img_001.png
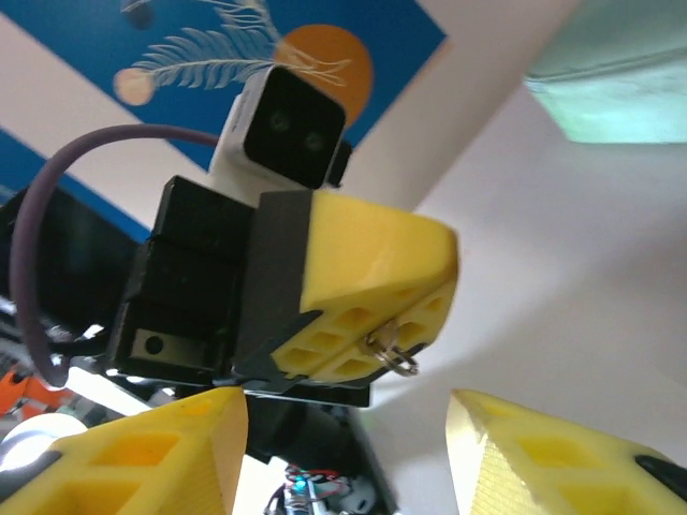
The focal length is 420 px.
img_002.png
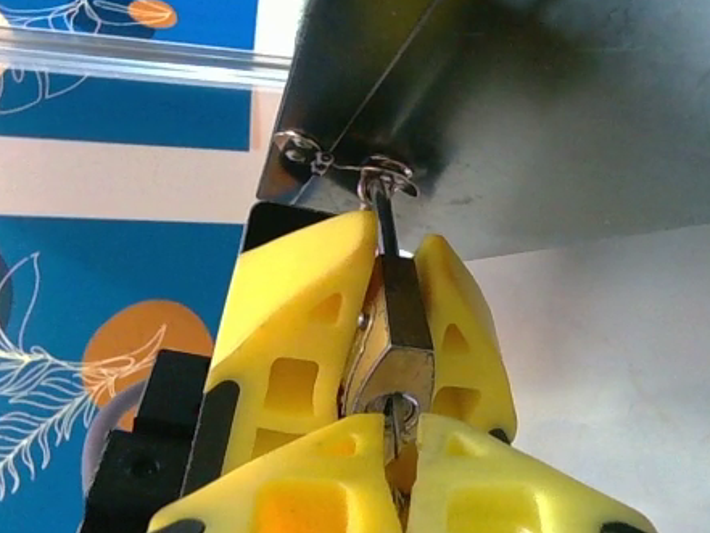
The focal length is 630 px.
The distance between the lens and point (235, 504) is 69mm.
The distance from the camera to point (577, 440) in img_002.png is 265mm.
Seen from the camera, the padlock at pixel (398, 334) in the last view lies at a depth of 100mm.
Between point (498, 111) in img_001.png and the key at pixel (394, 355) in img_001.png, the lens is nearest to the key at pixel (394, 355) in img_001.png.
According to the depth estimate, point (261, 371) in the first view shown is 125mm from the camera.
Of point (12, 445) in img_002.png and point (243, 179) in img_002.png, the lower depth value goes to point (12, 445) in img_002.png.
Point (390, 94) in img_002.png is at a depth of 117mm.
